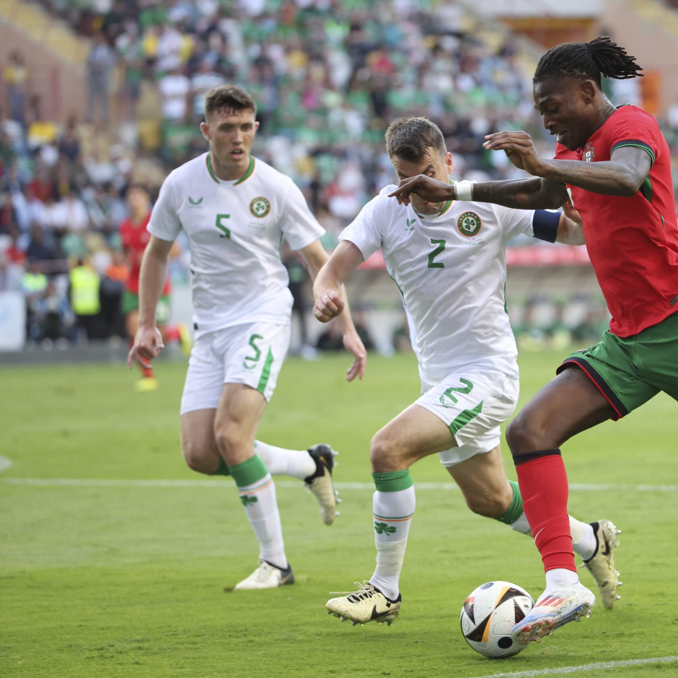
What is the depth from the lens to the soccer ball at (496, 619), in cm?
954.7
